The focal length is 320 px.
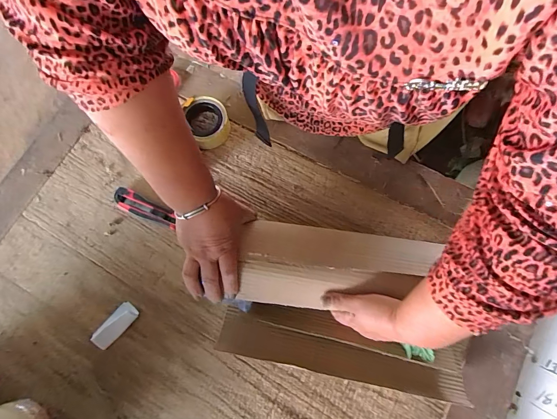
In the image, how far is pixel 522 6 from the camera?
131 mm

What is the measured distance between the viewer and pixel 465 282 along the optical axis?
29.0cm

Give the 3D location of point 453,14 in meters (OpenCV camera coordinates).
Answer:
(0.081, -0.090, 0.147)

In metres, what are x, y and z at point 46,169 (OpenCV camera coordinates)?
(-0.470, -0.081, 0.645)

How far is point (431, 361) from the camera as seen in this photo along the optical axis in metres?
0.47

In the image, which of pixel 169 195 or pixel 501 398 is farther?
pixel 501 398

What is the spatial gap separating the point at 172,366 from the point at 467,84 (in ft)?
1.85

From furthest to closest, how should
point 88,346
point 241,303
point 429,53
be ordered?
point 88,346
point 241,303
point 429,53

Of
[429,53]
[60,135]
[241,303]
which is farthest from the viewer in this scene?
[60,135]

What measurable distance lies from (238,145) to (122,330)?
0.40m

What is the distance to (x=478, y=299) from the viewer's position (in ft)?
0.94

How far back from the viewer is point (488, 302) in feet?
0.92

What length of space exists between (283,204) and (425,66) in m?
0.44

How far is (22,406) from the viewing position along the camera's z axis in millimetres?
490

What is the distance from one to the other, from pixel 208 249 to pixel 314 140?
0.34m

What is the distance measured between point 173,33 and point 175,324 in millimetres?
471

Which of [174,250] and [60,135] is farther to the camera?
[60,135]

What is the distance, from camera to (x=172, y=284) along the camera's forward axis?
0.57 meters

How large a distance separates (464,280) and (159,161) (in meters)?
0.33

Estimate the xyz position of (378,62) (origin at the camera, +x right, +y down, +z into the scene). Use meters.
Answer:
(0.059, -0.086, 0.187)

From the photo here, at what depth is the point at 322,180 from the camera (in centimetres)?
62.1

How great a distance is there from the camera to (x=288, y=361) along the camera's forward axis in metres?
0.51

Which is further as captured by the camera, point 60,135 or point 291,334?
point 60,135
